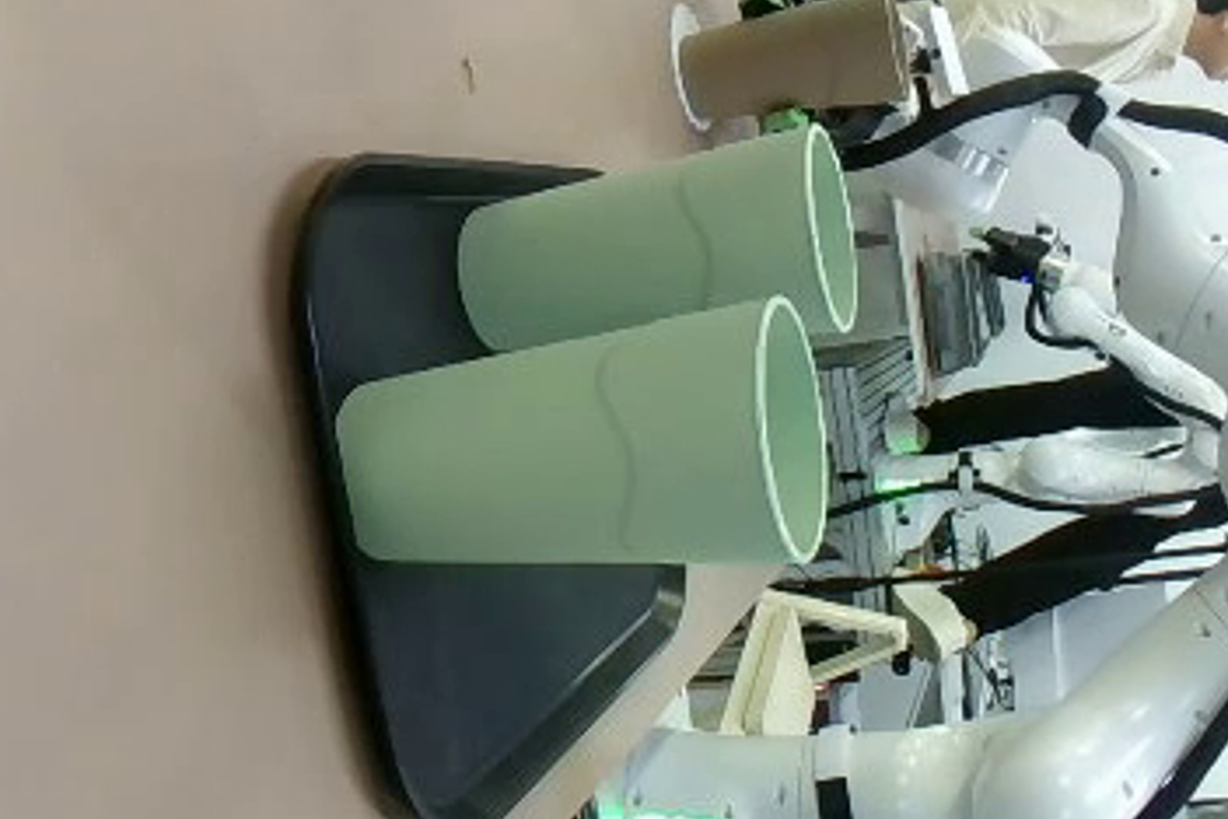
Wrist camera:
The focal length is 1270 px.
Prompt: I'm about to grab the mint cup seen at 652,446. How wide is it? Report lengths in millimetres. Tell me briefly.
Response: Just about 70mm.

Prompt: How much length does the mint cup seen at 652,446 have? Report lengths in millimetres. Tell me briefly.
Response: 163mm or so.

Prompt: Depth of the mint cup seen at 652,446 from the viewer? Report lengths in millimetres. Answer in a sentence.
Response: That's 368mm.

